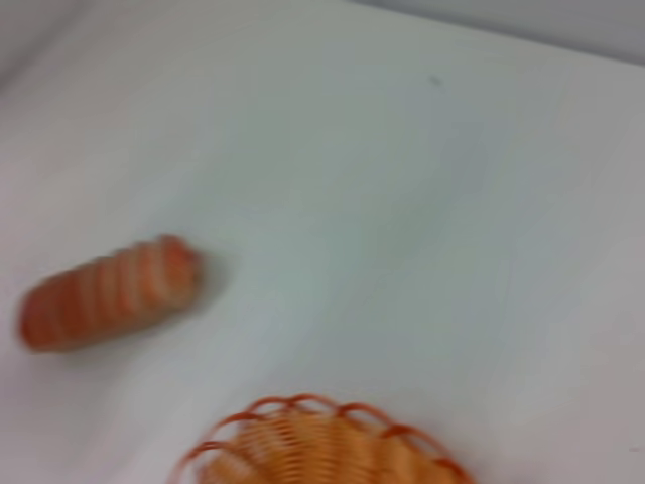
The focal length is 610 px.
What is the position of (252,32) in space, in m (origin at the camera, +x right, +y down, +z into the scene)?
(-0.087, -0.239, 0.698)

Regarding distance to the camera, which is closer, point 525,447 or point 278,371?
point 525,447

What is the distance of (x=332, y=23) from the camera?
25.39 inches

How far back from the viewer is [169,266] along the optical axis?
473 millimetres

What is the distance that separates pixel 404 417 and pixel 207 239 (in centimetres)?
24.9

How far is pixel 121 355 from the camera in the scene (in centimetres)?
50.8

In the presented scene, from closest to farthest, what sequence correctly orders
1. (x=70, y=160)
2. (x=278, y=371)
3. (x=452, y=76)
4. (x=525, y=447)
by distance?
(x=525, y=447) → (x=278, y=371) → (x=452, y=76) → (x=70, y=160)

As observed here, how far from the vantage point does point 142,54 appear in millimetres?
770

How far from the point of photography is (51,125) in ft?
2.507

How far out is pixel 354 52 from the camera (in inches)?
23.71

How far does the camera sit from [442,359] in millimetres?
394

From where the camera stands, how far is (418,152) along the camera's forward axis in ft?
1.631

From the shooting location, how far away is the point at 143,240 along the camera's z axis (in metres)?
0.575

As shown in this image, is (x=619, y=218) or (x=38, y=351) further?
(x=38, y=351)

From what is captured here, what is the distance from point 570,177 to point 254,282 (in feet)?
0.819

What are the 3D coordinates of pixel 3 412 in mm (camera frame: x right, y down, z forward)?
(-277, 144, 525)

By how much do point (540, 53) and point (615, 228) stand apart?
18.0 centimetres

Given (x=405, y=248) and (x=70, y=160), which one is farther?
(x=70, y=160)

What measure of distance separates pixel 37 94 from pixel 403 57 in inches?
20.75

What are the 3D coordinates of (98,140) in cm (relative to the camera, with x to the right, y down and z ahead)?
(-26.4, -11.7, 70.2)

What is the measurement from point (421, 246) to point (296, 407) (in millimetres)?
145

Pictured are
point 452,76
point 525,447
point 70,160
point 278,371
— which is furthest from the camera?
point 70,160

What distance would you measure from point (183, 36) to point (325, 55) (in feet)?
0.752
